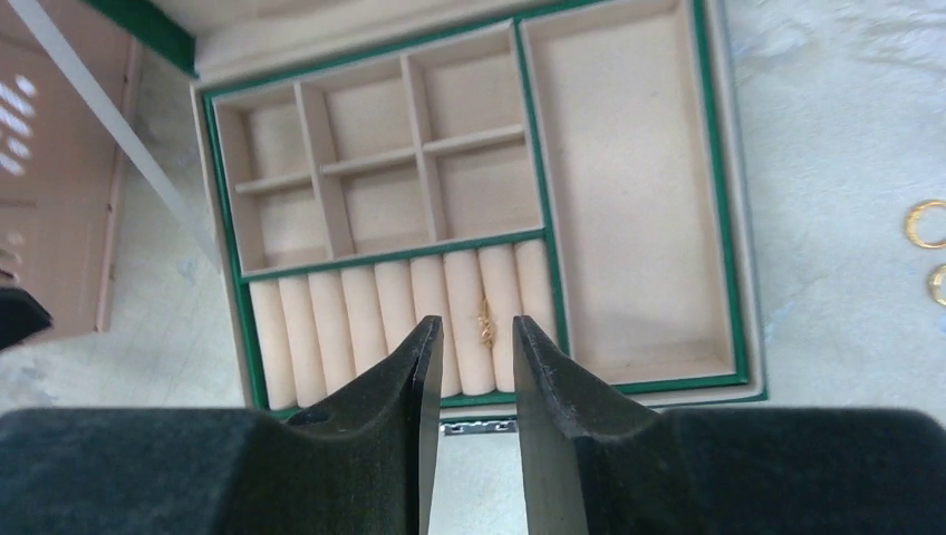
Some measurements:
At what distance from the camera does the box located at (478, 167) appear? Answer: The z-distance from the camera to the box is 8.4 inches.
